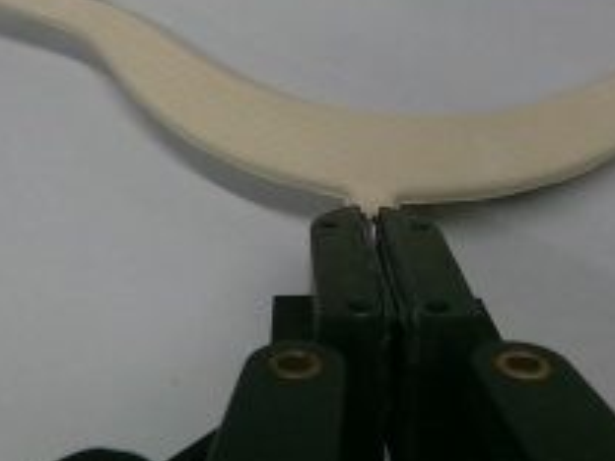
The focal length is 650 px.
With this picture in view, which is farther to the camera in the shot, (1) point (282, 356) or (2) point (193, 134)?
(2) point (193, 134)

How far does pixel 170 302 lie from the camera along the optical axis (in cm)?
12.4

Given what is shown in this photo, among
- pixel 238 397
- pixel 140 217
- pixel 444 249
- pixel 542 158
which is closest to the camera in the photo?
pixel 238 397

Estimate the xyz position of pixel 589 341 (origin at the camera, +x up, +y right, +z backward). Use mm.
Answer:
(-20, 51, -115)

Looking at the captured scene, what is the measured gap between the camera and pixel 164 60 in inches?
5.01

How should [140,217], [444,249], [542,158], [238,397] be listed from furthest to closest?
[140,217] → [542,158] → [444,249] → [238,397]

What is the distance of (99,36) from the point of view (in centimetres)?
14.1

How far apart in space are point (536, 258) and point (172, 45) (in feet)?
0.275

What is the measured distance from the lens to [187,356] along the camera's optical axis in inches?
4.70

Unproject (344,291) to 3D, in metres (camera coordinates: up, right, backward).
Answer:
(-0.007, 0.005, -0.079)

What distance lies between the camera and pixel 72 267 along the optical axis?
0.128 metres

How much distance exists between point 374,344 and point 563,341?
0.183 feet

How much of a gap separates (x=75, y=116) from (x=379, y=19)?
7.2 cm

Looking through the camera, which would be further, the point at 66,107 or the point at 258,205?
the point at 66,107

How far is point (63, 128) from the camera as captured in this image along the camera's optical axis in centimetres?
14.1

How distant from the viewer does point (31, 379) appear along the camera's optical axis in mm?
120

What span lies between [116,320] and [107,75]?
0.189 feet

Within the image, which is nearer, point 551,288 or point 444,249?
point 444,249

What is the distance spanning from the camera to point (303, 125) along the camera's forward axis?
11.4cm

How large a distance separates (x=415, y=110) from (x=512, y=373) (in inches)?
3.12

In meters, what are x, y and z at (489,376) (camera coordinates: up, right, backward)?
(-0.015, 0.019, -0.068)

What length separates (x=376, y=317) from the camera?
0.245ft
